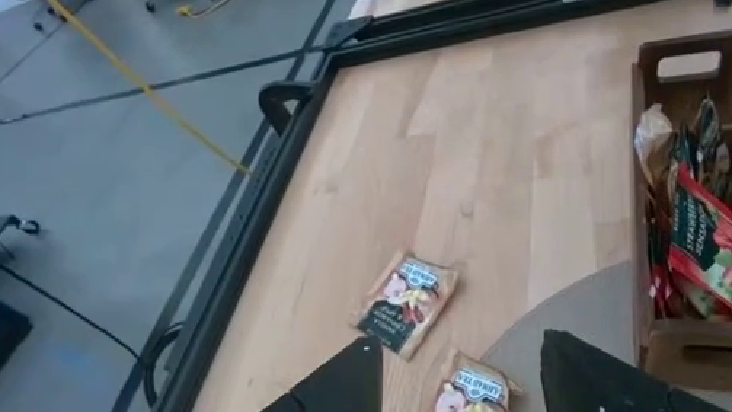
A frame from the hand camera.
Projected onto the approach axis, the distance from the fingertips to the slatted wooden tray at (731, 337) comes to 9 centimetres.
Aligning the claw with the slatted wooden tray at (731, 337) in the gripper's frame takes 13 centimetres to the right and 5 centimetres down.
